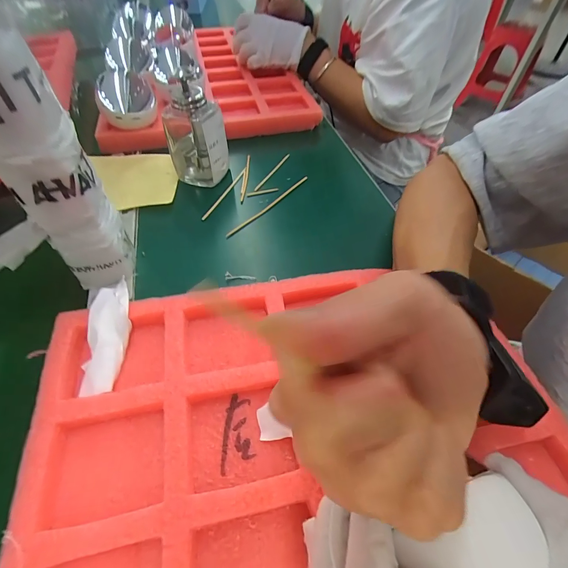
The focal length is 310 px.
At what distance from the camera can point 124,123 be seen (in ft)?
1.401

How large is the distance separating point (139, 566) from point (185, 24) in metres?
0.857

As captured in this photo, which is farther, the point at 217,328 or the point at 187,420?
the point at 217,328

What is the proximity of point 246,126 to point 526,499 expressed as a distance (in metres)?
0.492

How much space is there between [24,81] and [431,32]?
540mm

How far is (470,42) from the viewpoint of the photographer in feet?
1.832

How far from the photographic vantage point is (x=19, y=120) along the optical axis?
182mm

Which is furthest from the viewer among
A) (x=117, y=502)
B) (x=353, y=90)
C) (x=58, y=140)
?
(x=353, y=90)

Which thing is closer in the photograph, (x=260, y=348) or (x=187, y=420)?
(x=187, y=420)

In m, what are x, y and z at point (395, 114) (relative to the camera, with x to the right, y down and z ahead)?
(0.192, -0.292, 0.534)

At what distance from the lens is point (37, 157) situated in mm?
198

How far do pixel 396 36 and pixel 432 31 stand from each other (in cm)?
5.1

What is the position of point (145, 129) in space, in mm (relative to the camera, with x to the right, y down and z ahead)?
(-192, -214, 430)

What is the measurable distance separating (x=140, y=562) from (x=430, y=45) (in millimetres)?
674

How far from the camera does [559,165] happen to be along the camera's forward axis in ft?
0.749

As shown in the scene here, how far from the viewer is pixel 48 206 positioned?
22.5cm

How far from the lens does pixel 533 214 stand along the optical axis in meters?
0.281

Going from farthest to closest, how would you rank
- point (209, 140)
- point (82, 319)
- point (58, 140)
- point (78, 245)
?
point (209, 140) > point (78, 245) > point (82, 319) > point (58, 140)

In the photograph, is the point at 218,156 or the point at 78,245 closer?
the point at 78,245

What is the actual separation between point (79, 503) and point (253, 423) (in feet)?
0.346

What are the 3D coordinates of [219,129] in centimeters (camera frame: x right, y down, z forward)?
(-7.7, -18.5, 37.1)

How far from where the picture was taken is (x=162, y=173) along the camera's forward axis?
416mm

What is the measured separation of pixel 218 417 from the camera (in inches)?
8.31
